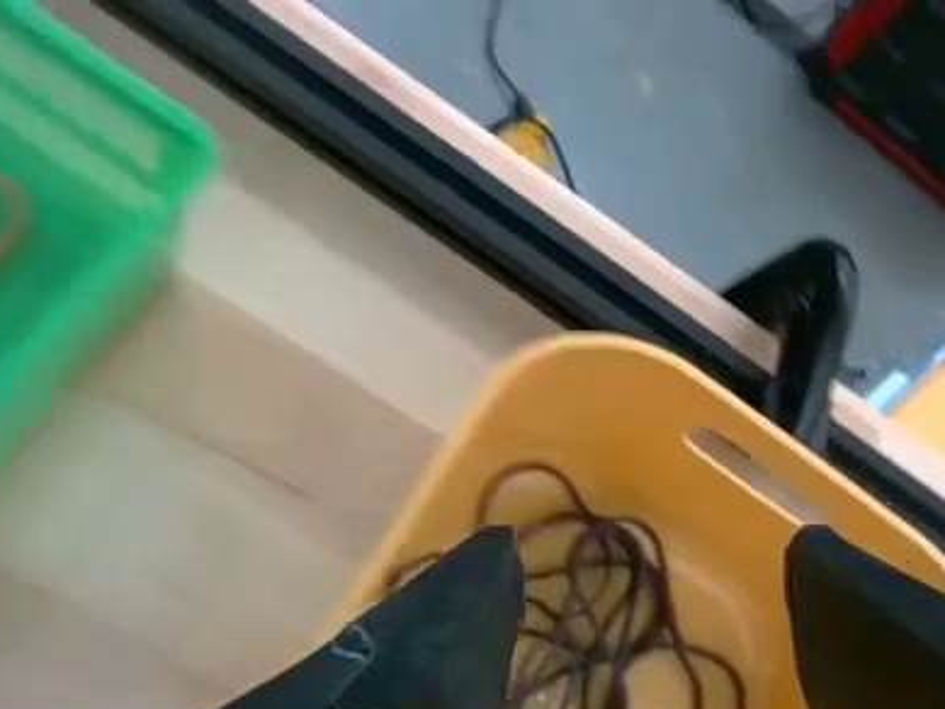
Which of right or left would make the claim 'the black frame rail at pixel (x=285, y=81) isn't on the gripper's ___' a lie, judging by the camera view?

left

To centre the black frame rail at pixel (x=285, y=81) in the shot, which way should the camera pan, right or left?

left

